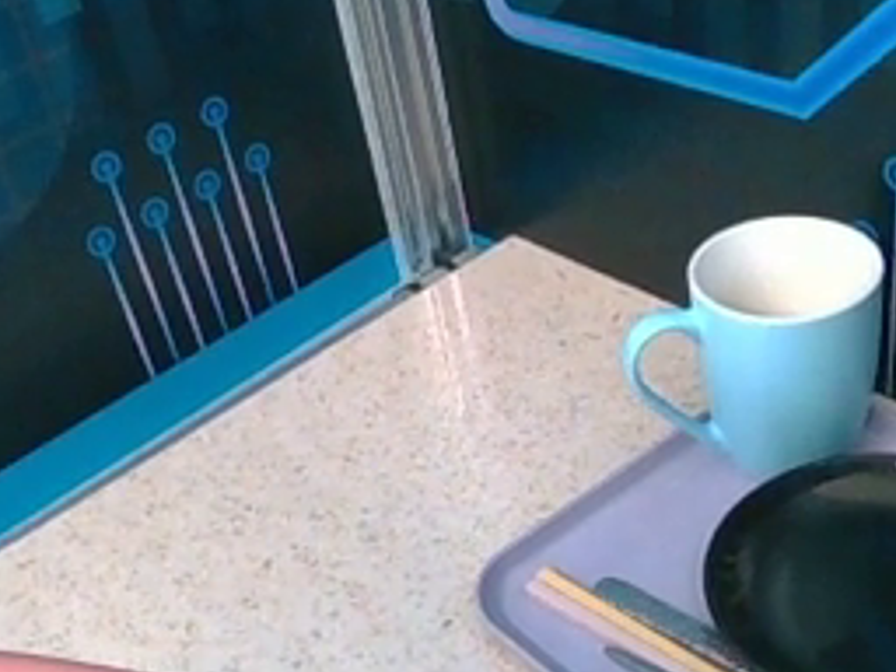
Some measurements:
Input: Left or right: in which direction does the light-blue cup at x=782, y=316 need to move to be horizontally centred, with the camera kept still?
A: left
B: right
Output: A
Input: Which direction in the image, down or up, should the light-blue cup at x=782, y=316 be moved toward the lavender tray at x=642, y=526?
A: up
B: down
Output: B
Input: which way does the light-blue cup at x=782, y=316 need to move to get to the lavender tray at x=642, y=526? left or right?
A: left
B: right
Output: A
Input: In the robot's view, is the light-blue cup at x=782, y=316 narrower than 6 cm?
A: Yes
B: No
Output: B
